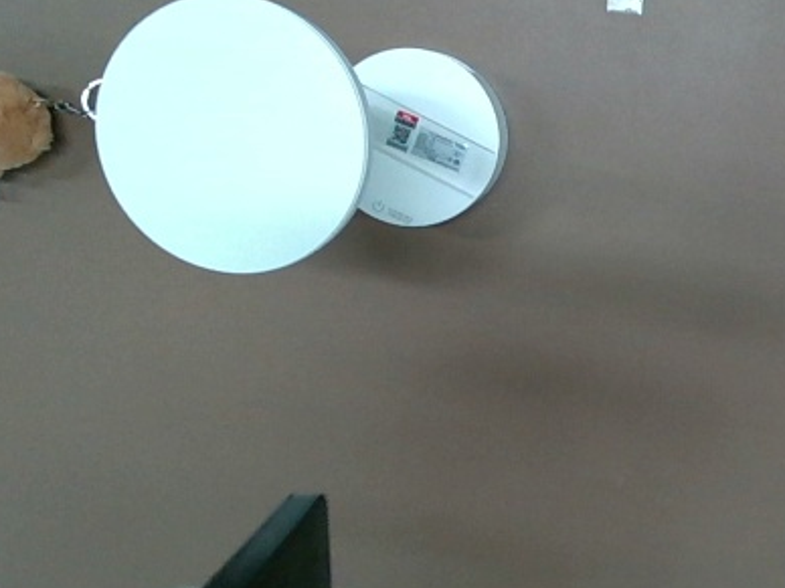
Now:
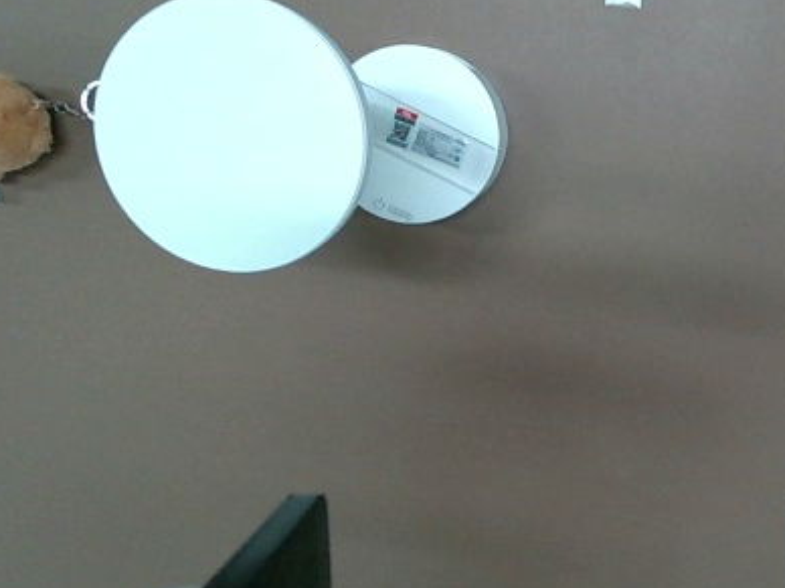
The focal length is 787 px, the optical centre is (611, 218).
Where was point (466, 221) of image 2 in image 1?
[465, 224]
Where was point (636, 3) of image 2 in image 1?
[637, 9]
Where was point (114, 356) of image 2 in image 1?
[110, 355]
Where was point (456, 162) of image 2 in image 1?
[456, 166]
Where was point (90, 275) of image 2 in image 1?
[87, 274]
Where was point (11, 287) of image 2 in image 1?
[8, 285]
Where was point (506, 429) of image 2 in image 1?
[502, 433]
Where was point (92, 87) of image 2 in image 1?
[93, 86]
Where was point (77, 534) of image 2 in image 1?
[71, 533]
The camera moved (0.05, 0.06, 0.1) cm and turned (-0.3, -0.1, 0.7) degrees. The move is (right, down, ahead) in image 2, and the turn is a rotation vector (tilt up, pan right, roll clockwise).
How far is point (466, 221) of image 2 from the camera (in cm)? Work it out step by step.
Match in image 1: (465, 224)
Lens distortion: small
Without the rotation = (465, 224) rotated by (0.3, 0.1, -0.7) degrees = (466, 222)
Shift in y = 222 - 221 = 1 px, too small to triangulate
Depth: about 55.1 cm
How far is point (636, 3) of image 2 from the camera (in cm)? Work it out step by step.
Match in image 1: (637, 9)
Lens distortion: small
Without the rotation = (637, 9) rotated by (0.3, 0.1, -0.7) degrees = (636, 4)
Shift in y = 4 - 3 = 1 px, too small to triangulate
Depth: about 53.0 cm
